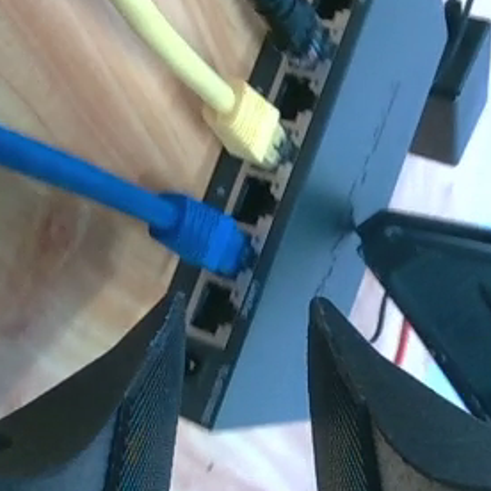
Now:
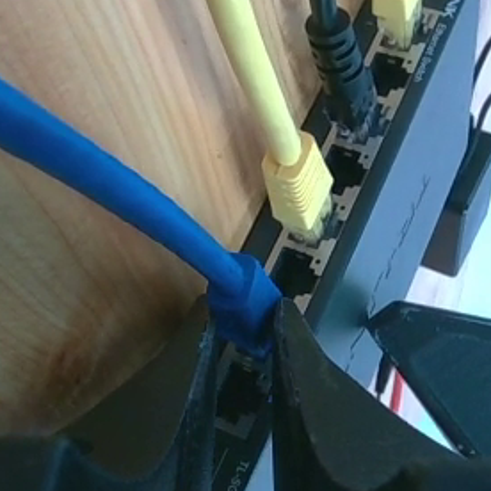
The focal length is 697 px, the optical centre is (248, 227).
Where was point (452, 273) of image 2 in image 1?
[452, 162]
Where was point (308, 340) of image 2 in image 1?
on the gripper
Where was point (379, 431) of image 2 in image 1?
on the gripper
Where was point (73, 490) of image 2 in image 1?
on the gripper
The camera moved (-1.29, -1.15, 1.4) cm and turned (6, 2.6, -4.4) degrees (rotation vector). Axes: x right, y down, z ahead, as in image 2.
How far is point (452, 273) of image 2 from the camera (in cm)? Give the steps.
Match in image 1: (452, 162)
Lens distortion: small
With the camera's turn undone = (452, 162) rotated by (-6, -2.6, 4.4) degrees = (419, 250)
Disparity in x = 419 − 452 = -33 px
Pixels from centre = 419 − 248 = 171 px
Depth = (focal length × move right − pixels from centre × move ahead) ÷ disparity = (697 × (-1.29) − 171 × 1.4) ÷ (-33) = (-899.13 − 239.4) ÷ (-33) = -1138.53 ÷ (-33) = 34.5 cm
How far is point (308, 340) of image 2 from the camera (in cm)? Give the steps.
Match in image 1: it moves with the camera, so can't triangulate
Depth by eye ≈ 12.1 cm
